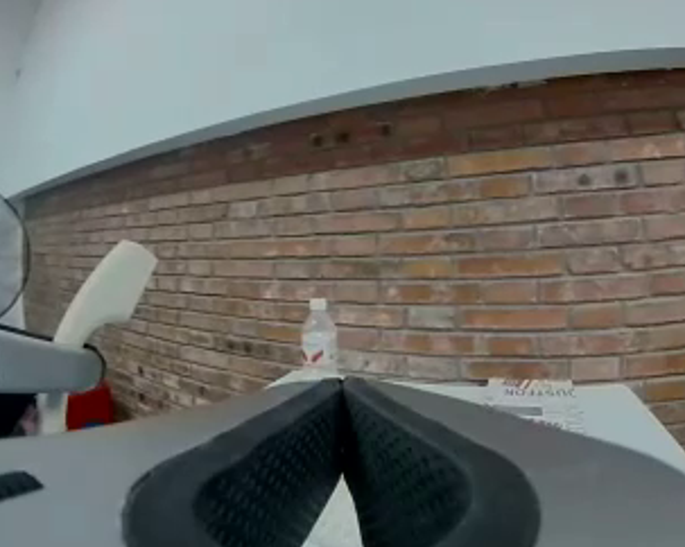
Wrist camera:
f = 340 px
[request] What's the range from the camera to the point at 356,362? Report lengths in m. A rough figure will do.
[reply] 0.88 m.
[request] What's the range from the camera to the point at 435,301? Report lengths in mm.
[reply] 789 mm.
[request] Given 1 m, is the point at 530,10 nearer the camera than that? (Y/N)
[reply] Y.
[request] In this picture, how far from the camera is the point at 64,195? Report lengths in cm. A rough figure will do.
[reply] 154 cm.
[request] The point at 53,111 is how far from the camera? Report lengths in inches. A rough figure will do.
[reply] 53 in.
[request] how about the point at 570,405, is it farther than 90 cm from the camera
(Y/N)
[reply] N.
